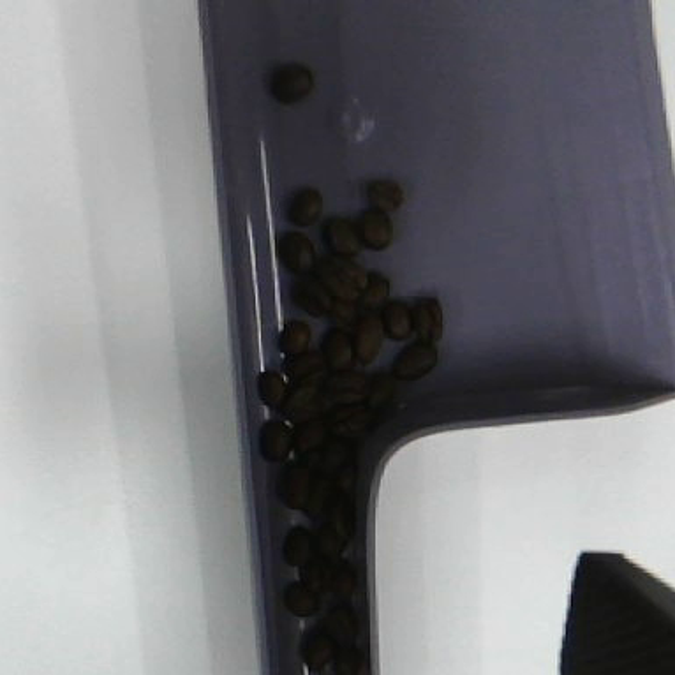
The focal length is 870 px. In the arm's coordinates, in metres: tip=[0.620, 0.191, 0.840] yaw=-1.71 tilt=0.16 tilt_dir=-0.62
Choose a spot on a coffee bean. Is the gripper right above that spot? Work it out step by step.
Coffee bean: pixel (333, 378)
Spot straight below the gripper: (236, 395)
Offset right in the picture ≈ 0.027 m
Offset up in the picture ≈ 0.006 m
Picture right, in the arm's axes = (cos(yaw), sin(yaw)) = (cos(-1.71), sin(-1.71)) = (-0.139, -0.990)
Picture up, in the arm's axes = (-sin(yaw), cos(yaw)) = (0.990, -0.139)
Move = offset right · picture right + offset up · picture up = 0.027 · (-0.139, -0.990) + 0.006 · (0.990, -0.139) = (0.002, -0.028) m
New position = tip + move = (0.620, 0.191) + (0.002, -0.028) = (0.622, 0.163) m
Length of the move = √(0.002² + (-0.028)²) = 0.028 m
Lined up (within 0.02 m)? 0.028 ≥ 0.02, so no
